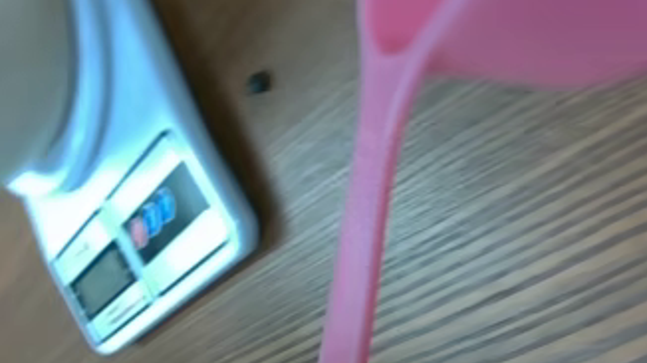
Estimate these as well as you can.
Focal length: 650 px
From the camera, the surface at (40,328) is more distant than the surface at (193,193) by 16.6 centimeters.
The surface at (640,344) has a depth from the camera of 17.8 centimeters.
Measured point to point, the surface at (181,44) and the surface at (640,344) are 22.2 centimeters apart.
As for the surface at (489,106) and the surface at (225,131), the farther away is the surface at (225,131).
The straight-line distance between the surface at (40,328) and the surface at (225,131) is 24.8 centimeters.
